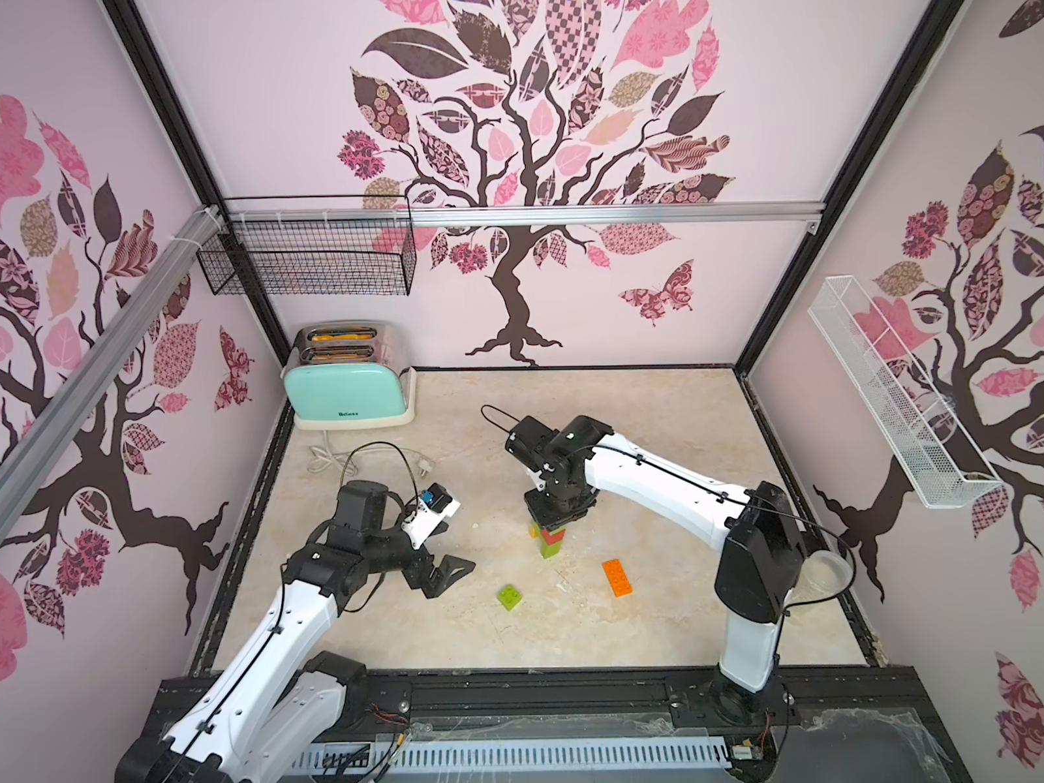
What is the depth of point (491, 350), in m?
1.24
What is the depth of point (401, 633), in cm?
83.6
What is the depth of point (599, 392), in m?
1.19
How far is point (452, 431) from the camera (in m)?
1.12
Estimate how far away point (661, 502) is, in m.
0.54
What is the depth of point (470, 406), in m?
1.18
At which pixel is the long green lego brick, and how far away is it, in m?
(550, 552), 0.904 m
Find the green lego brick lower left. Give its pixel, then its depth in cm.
(509, 597), 85.3 cm
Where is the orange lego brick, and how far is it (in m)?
(620, 583), 0.878 m
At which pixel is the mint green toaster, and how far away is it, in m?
(351, 368), 1.010 m
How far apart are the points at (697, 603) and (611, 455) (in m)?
0.47
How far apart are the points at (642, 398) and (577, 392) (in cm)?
16.4
